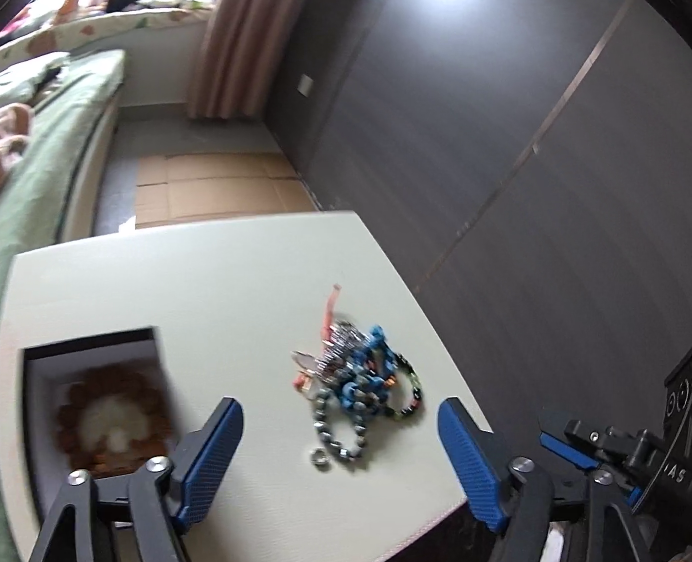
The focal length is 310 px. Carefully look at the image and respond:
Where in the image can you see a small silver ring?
(320, 456)

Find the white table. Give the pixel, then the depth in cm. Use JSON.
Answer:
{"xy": [236, 291], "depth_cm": 26.8}

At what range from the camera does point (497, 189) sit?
0.575m

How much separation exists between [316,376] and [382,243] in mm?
694

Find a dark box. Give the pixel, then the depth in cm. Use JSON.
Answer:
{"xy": [101, 401], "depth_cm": 14.7}

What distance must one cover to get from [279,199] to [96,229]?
0.680 meters

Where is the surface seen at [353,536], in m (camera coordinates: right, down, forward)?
(0.006, 0.178, 0.162)

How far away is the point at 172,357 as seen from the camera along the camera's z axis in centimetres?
20.5

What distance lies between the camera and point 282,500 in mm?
167

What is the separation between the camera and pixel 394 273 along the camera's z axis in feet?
1.185

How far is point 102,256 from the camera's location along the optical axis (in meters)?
0.230

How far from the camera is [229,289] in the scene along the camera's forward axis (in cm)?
26.6

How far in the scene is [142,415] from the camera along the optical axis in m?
0.156

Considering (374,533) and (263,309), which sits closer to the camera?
(374,533)

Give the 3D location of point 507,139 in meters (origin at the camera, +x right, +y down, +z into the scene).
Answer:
(0.335, -0.305, 0.532)

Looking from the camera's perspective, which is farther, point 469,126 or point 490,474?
point 469,126

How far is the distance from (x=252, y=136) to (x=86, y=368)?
5.048 feet

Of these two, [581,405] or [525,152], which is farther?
[525,152]

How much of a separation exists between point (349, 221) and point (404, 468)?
297 mm

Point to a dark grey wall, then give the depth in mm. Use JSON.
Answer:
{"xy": [536, 146], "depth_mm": 481}

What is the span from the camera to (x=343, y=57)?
0.930m
